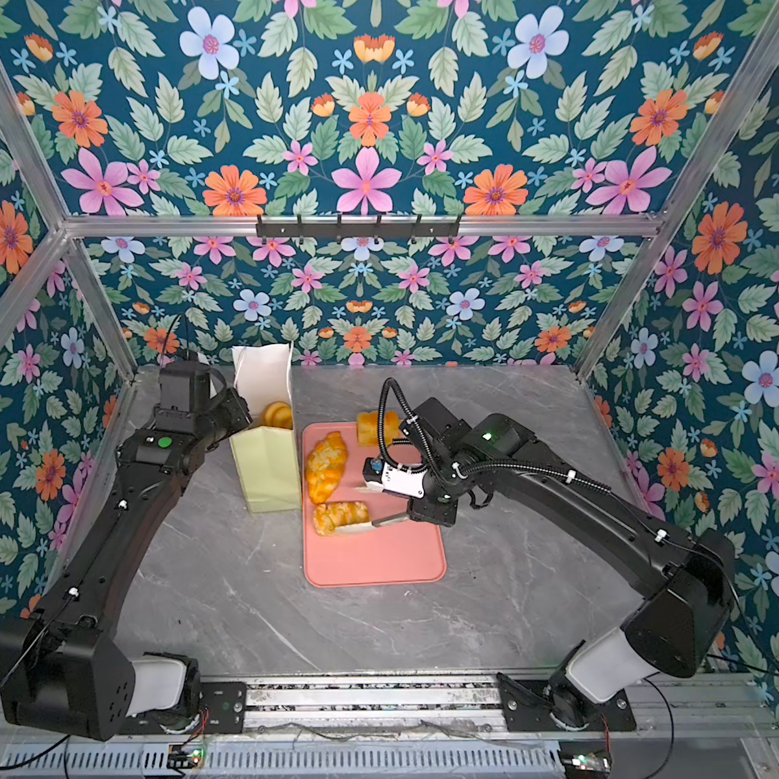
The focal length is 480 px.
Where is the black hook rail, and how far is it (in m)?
(300, 229), 0.934 m
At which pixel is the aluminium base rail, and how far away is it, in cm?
(719, 726), 74.4 cm
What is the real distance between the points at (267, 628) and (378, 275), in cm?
75.3
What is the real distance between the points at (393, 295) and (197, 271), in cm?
44.6
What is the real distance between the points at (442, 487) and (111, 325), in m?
0.902
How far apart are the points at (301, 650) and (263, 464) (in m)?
0.327
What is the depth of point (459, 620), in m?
0.844
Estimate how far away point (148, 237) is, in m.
0.995
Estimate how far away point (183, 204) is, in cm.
92.6
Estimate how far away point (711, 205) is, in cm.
85.3
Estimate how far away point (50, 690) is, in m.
0.427
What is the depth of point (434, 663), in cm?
80.2
